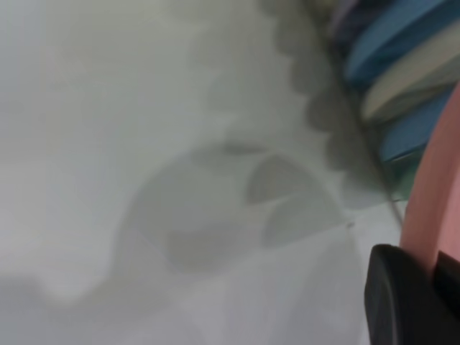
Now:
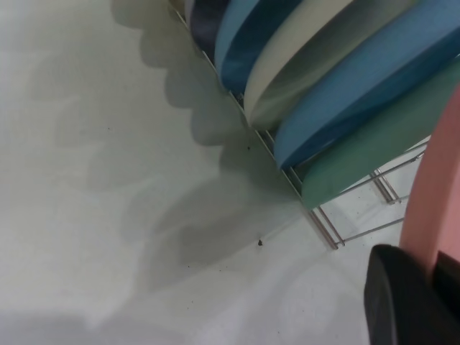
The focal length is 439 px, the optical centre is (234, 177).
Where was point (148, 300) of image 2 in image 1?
[264, 268]
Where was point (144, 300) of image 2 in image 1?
[261, 268]
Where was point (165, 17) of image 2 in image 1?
[293, 19]
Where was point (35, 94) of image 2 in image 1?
[188, 73]
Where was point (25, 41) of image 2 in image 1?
[182, 24]
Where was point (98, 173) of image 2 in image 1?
[232, 151]
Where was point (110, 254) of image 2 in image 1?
[237, 223]
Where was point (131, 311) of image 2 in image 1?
[250, 276]
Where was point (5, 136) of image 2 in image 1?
[163, 106]
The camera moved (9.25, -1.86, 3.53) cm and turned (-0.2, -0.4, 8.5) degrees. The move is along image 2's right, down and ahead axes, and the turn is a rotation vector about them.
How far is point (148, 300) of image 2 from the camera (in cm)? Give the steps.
In image 1: (264, 268)
Lens distortion: small
Corrected for the turn = (264, 268) rotated by (0.2, 0.4, -8.5) degrees = (280, 261)
Disparity in x = 280 - 148 = 132 px
Pixels from centre = 280 - 234 = 46 px
Depth = (focal length · move right - pixels from centre · move ahead) / disparity = (439 · 9.25 - 46 · 3.53) / 132 = (4060.75 - 162.38) / 132 = 3898.37 / 132 = 29.5 cm
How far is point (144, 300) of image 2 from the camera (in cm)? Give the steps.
In image 1: (261, 268)
Lens distortion: small
Corrected for the turn = (261, 268) rotated by (0.2, 0.4, -8.5) degrees = (277, 261)
Disparity in x = 277 - 144 = 133 px
Pixels from centre = 277 - 234 = 43 px
Depth = (focal length · move right - pixels from centre · move ahead) / disparity = (439 · 9.25 - 43 · 3.53) / 133 = (4060.75 - 151.79) / 133 = 3908.96 / 133 = 29.4 cm
